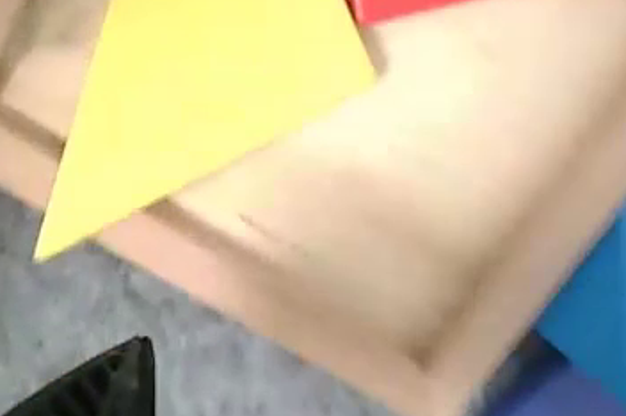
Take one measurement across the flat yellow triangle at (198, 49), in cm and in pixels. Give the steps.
Actual size: about 4.7 cm
Edges: (104, 21), (349, 96)
Size in pixels = sqrt((349 - 104)^2 + (96 - 21)^2) = 256 px
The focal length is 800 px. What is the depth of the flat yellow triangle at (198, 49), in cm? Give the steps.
Distance = focal length * actual size / size in pixels = 800 * 4.7 / 256 = 14.7 cm
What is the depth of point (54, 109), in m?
0.157
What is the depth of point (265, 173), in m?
0.157
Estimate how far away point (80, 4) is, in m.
0.153
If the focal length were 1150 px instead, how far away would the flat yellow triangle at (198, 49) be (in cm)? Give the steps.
Distance = focal length * actual size / size in pixels = 1150 * 4.7 / 256 = 21.1 cm
